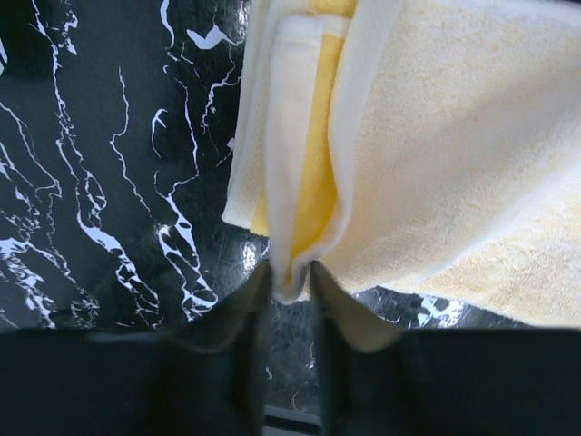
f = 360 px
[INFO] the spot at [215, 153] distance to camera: 7.2 inches
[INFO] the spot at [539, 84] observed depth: 4.9 inches
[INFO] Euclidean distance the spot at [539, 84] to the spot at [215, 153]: 5.5 inches
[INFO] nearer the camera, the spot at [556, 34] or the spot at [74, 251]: the spot at [556, 34]
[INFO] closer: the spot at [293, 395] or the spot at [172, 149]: the spot at [172, 149]
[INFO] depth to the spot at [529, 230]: 6.0 inches
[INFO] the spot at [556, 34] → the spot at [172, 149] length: 6.6 inches
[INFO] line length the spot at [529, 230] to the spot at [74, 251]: 10.7 inches
